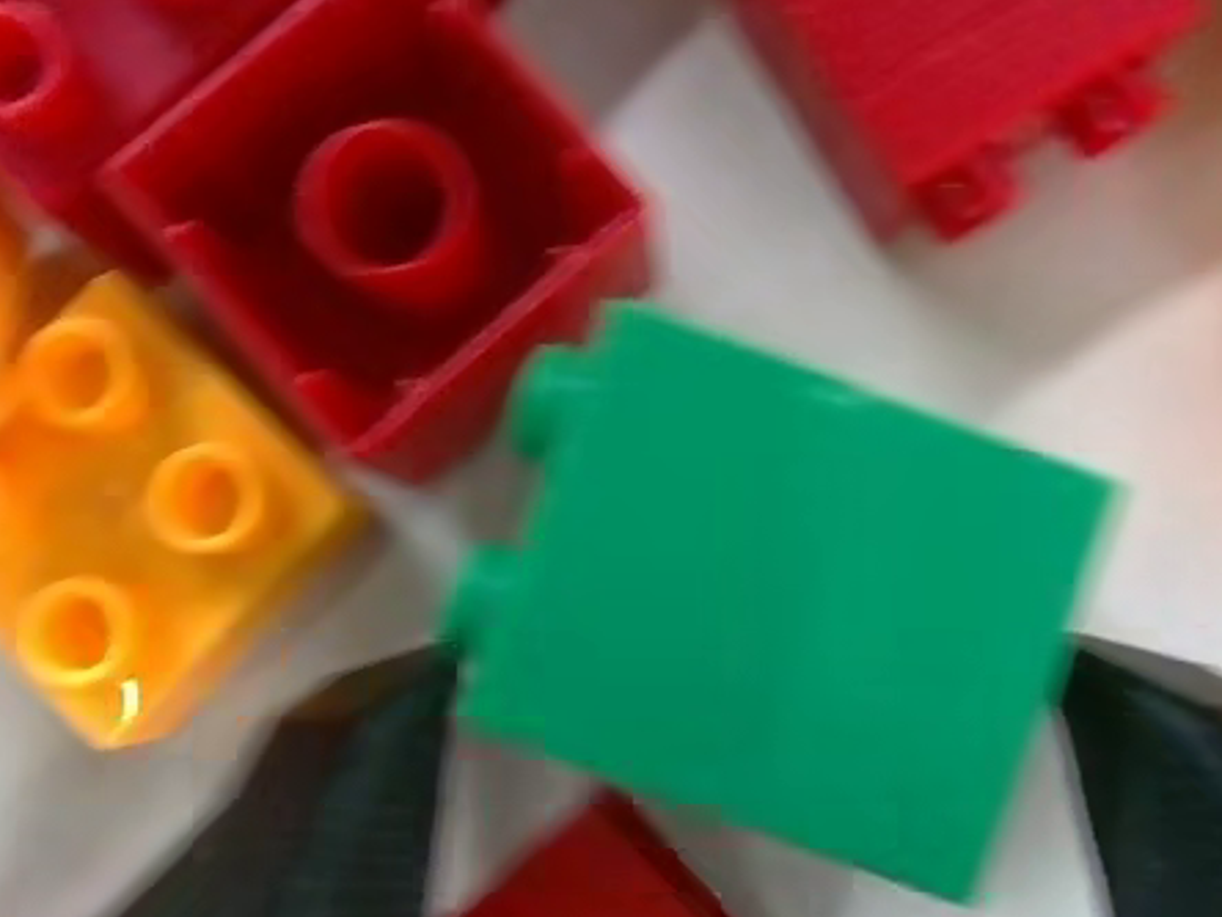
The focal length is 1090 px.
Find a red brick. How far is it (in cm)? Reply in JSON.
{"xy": [361, 213], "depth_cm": 9.5}
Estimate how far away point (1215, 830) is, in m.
0.073
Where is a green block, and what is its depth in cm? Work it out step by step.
Location: (774, 626)
Edge pixels: (532, 512), (1050, 704)
Apparent size = √((1050 - 532)² + (704 - 512)²) = 552 px
Actual size ≈ 4.4 cm
Depth = focal length × actual size / apparent size = 1090 × 4.4 / 552 = 8.7 cm
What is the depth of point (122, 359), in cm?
9.3
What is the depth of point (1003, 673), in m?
0.086
